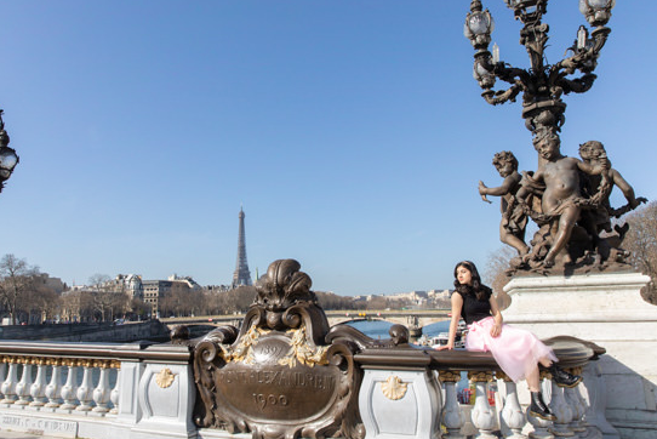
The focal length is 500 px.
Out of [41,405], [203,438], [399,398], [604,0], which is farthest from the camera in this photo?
[604,0]

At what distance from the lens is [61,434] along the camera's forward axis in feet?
19.1

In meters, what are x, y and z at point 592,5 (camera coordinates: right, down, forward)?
(3.99, -3.25, 7.80)

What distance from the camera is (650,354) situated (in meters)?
6.22

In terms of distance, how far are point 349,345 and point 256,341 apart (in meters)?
1.05

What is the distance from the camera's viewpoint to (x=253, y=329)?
5.29 m

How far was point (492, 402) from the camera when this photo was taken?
4.91 m

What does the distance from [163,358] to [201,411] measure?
700 mm

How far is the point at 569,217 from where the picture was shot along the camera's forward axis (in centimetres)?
679

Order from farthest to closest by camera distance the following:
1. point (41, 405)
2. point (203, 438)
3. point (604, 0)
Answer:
point (604, 0) > point (41, 405) > point (203, 438)

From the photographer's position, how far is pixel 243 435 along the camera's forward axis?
200 inches

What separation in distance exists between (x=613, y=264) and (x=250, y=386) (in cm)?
486

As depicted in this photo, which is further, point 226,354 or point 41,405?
point 41,405

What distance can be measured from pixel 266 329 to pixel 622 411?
427 cm

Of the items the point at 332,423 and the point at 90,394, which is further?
the point at 90,394

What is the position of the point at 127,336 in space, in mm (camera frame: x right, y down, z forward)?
(-29793, 17348, 73761)

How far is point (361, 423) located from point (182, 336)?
2.25 metres

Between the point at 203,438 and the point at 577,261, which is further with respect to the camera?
the point at 577,261

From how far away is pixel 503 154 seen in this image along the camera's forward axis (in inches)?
312

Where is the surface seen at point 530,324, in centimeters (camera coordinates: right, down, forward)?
(260, 136, 678)

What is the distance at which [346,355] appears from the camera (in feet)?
15.5

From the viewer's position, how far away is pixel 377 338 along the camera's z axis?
15.9 ft

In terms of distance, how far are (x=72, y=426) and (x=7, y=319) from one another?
86.7 meters
